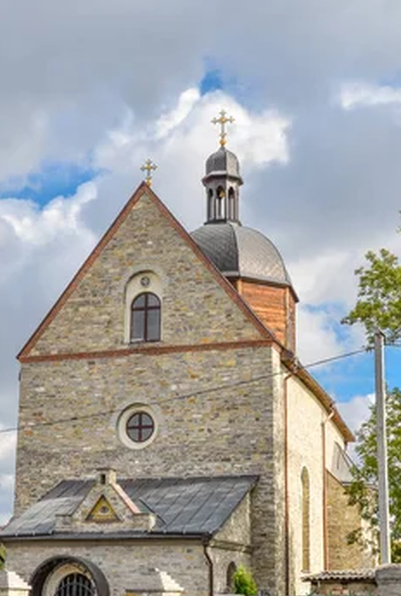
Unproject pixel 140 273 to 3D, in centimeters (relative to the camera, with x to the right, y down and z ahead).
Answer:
(-164, -66, 2711)

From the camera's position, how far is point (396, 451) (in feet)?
84.6

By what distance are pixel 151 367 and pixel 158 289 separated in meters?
2.18

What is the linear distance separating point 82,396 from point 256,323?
5.21m

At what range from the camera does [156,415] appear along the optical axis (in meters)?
25.8

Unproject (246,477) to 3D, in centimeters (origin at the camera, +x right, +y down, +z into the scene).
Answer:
(113, 445, 2433)

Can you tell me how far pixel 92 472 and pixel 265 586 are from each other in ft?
17.9

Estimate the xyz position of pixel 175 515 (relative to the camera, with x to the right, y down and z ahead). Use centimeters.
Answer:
(-57, 494, 2224)

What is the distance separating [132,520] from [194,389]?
5069mm

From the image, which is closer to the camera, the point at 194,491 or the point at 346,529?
the point at 194,491

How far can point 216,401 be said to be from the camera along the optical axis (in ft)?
83.0

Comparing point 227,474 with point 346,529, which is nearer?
point 227,474

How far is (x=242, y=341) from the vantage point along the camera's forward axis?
83.3 feet

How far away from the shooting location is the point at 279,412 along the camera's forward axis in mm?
25076

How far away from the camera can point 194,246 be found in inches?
1051

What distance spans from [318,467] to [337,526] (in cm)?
244

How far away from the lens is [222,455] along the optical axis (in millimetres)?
24884

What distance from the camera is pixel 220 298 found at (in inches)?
1027

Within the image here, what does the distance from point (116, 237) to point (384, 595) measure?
51.5 ft

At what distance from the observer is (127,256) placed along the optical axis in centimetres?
2734
